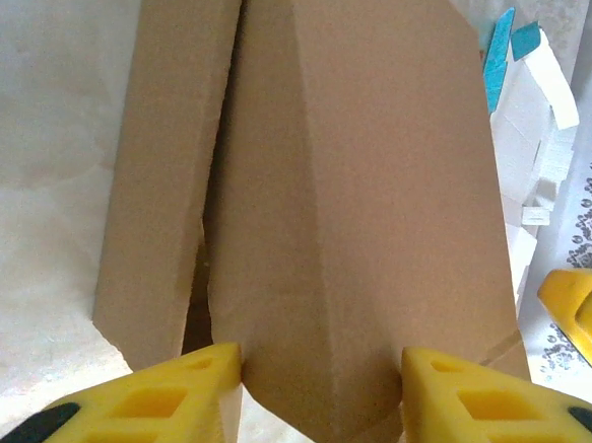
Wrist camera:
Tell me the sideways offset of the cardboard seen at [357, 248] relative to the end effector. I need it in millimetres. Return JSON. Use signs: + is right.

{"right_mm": 8}

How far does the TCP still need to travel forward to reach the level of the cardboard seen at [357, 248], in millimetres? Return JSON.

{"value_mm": 10}

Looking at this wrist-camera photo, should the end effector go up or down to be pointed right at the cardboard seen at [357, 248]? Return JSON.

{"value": "up"}

